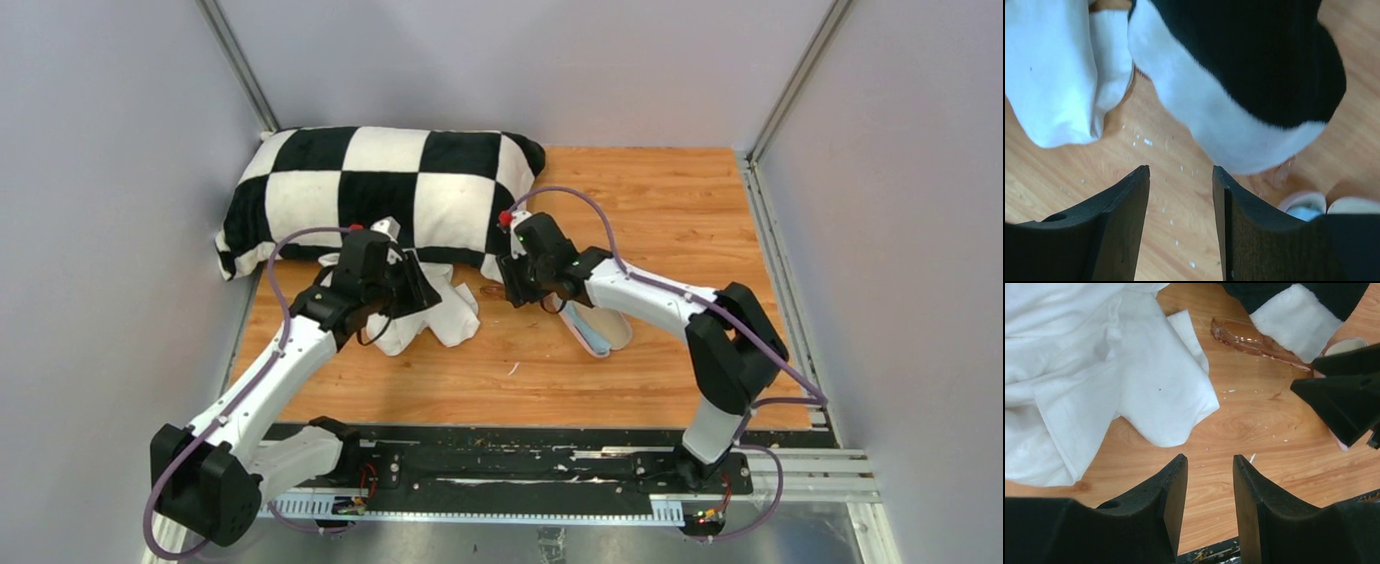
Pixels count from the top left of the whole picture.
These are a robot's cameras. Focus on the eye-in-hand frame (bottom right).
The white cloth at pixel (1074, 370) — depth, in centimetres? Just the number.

19.3

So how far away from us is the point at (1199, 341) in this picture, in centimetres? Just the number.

28.5

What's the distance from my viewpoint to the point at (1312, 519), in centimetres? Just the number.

3.9

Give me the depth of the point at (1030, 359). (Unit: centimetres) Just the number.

18.6

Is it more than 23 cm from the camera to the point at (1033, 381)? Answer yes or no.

no

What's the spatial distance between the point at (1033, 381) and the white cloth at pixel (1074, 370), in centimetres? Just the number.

2.8

